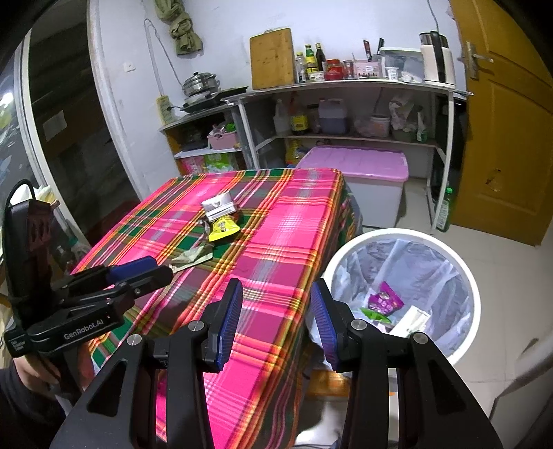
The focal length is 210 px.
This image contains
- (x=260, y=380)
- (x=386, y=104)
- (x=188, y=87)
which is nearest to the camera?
(x=260, y=380)

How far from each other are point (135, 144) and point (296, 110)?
1115 mm

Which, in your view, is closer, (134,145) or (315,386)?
(315,386)

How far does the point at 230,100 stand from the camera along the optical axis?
3.134 feet

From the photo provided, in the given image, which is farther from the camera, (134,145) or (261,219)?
(134,145)

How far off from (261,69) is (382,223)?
1210 millimetres

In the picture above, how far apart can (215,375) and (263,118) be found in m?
1.307

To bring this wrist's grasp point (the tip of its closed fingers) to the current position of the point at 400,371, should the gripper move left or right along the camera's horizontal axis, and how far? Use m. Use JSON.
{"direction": "right", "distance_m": 0.048}

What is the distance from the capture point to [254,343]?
201mm

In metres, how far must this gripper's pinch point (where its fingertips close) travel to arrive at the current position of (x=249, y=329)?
0.116

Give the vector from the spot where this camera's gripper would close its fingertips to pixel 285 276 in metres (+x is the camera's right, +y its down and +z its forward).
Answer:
(0.012, 0.020, 0.137)

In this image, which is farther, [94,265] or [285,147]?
[285,147]

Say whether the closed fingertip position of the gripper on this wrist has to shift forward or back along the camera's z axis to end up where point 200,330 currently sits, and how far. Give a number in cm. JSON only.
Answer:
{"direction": "back", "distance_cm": 5.4}

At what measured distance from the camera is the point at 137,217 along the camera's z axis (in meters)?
0.521

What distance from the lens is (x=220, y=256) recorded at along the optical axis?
1.054 ft

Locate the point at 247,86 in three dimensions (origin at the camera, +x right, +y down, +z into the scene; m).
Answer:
(-0.200, -1.057, 1.272)

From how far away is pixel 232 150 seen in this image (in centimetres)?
115.3

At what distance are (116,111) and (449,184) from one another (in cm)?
202.3

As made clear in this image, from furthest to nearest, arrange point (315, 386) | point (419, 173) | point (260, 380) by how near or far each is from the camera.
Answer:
point (419, 173)
point (315, 386)
point (260, 380)

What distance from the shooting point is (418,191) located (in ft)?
3.877

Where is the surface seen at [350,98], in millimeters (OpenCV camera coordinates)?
(451, -803, 1038)

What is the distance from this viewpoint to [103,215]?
2.214 m

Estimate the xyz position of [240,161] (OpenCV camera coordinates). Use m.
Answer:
(-0.218, -0.445, 1.284)

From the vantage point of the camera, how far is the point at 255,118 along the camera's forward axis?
43.82 inches

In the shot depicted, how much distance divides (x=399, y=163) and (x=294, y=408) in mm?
1024

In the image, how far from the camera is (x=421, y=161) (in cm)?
106.9

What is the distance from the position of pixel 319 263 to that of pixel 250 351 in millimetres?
151
